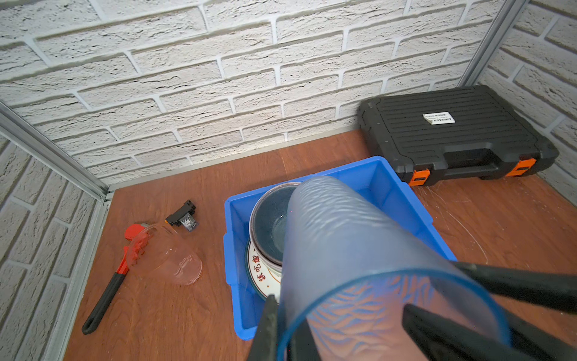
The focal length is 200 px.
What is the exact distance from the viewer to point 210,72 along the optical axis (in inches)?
19.64

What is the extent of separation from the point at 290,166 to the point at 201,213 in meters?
0.273

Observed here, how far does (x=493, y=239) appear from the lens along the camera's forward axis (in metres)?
0.441

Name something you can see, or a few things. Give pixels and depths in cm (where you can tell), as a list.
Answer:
- tumbler (343, 250)
- plate (259, 271): 40.0 cm
- wrench (106, 293): 43.4 cm
- bowls (268, 228): 37.9 cm
- clear glass (165, 253)
- case (452, 134): 50.9 cm

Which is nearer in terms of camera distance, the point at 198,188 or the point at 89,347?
the point at 89,347

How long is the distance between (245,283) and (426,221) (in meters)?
0.351

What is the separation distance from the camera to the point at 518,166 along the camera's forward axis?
1.568 ft

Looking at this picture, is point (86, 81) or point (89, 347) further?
point (86, 81)

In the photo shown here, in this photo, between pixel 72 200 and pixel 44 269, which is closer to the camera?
pixel 44 269

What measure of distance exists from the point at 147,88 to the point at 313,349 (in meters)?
0.614

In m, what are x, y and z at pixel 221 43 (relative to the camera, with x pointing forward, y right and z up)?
(0.459, -0.140, 0.304)

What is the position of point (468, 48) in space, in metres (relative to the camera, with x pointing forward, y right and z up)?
(0.600, 0.548, 0.383)

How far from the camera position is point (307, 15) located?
1.494ft

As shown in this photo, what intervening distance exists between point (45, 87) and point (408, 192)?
81.1cm

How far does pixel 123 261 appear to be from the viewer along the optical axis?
470 mm

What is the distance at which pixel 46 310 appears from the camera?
1.478 ft

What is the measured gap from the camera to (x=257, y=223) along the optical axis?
36.3 centimetres

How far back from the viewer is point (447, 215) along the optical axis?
47.7 centimetres
